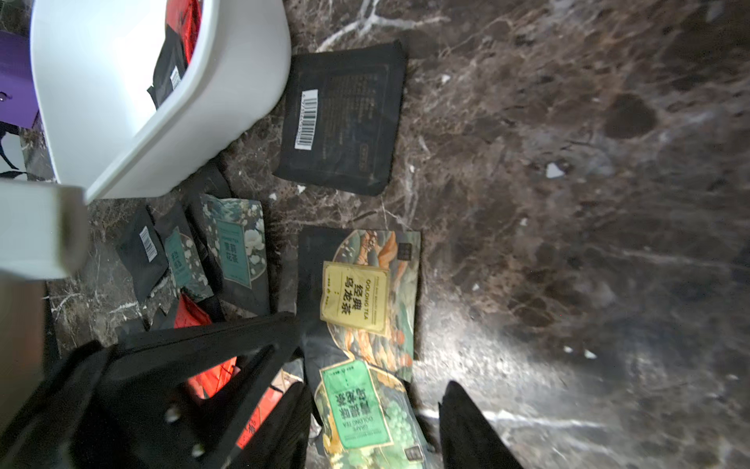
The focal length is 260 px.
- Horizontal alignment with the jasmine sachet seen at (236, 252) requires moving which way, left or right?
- left
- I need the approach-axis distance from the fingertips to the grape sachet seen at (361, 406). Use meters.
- 0.046 m
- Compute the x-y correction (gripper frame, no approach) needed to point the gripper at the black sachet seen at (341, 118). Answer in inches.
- left 0.8 in, up 3.1 in
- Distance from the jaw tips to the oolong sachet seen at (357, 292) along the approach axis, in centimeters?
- 7.7 cm
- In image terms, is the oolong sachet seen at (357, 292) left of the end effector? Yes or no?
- yes
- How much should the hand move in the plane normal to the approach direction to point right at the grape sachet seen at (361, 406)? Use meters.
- left 0.008 m, down 0.079 m
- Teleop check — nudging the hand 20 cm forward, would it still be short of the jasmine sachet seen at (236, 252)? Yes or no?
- no
